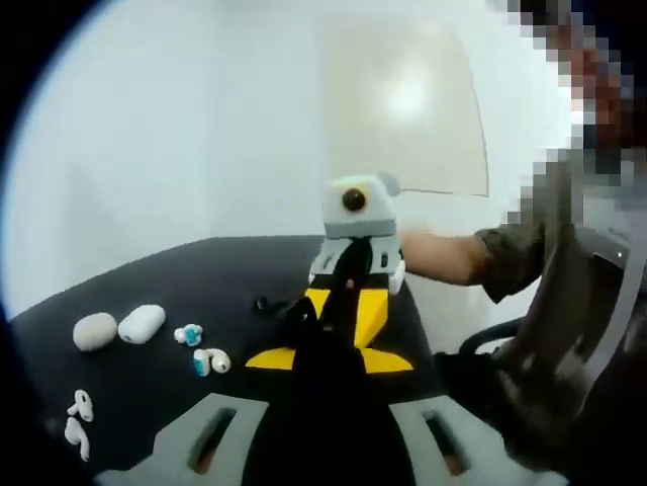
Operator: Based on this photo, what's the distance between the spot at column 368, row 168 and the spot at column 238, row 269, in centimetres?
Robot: Close to 54.5 cm.
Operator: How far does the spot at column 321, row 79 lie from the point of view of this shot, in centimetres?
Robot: I'd estimate 60.8 cm.
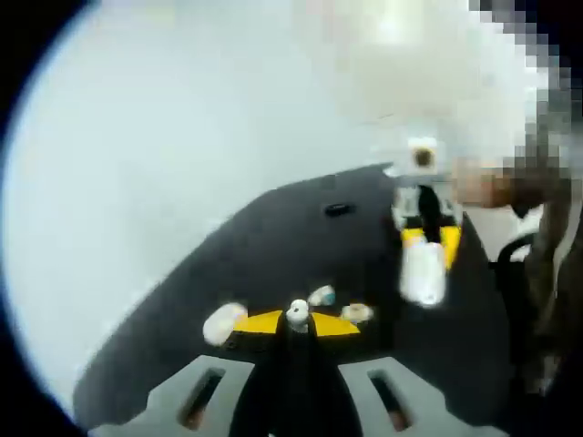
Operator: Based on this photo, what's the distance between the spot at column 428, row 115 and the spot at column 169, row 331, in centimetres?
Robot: Close to 94.0 cm.
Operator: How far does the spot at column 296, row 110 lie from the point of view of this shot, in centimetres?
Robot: I'd estimate 66.4 cm.
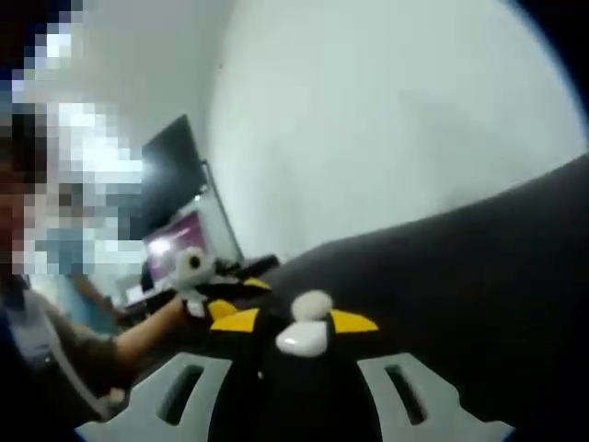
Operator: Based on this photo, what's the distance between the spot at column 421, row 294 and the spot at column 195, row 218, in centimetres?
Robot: Close to 76.7 cm.
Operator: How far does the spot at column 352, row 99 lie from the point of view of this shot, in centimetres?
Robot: I'd estimate 46.5 cm.
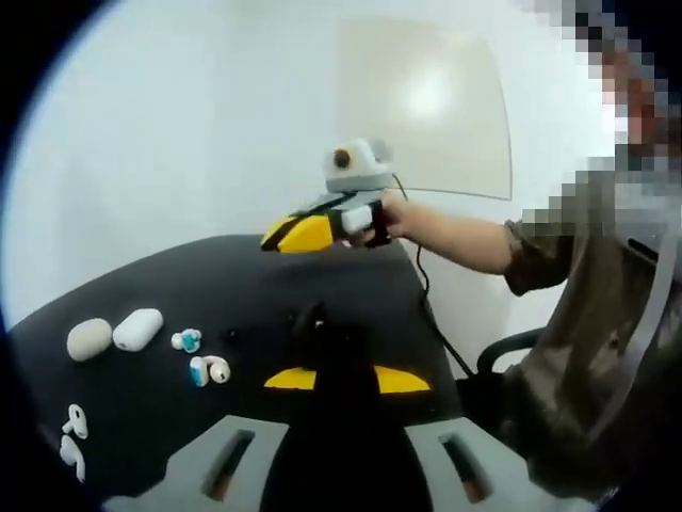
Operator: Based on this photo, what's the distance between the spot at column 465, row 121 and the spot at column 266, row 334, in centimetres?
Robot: Close to 83.6 cm.
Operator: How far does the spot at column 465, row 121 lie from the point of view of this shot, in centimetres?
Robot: I'd estimate 59.4 cm.
